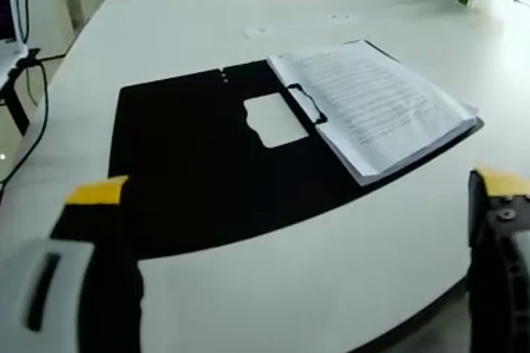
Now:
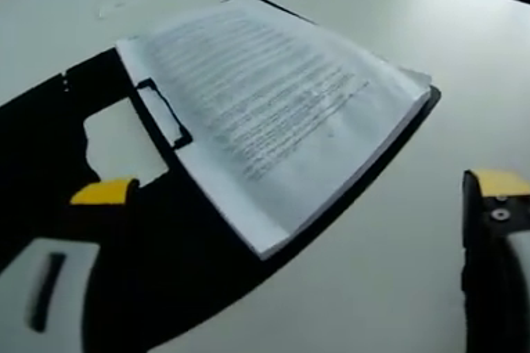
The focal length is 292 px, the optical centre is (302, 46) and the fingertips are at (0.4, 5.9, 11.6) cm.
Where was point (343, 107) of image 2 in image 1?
[420, 116]
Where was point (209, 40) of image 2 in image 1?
[339, 67]
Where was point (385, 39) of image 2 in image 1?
[455, 84]
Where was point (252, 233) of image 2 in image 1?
[359, 170]
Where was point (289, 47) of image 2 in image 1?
[392, 79]
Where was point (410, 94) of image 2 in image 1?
[461, 116]
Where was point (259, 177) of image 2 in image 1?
[368, 143]
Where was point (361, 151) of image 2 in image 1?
[427, 140]
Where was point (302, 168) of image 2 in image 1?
[393, 142]
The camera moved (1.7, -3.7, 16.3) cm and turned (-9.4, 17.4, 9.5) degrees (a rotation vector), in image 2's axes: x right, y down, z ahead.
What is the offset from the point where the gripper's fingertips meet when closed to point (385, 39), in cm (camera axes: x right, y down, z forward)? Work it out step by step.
In image 1: (455, 84)
Lens distortion: too large to triangulate
Estimated depth ≈ 35.0 cm
Right of the camera ≈ 10.3 cm
Down from the camera ≈ -0.9 cm
From the fingertips = (right, down, depth) - fingertips = (10.3, -0.9, 35.0) - (0.4, 5.9, 11.6) = (9.9, -6.8, 23.4) cm
Between the fingers? no
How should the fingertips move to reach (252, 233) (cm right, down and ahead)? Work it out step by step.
In image 1: (359, 170)
Lens distortion: too large to triangulate
Estimated depth ≈ 15.0 cm
Right of the camera ≈ -3.0 cm
Down from the camera ≈ 11.4 cm
From the fingertips = (right, down, depth) - fingertips = (-3.0, 11.4, 15.0) - (0.4, 5.9, 11.6) = (-3.4, 5.5, 3.4) cm
Between the fingers? no
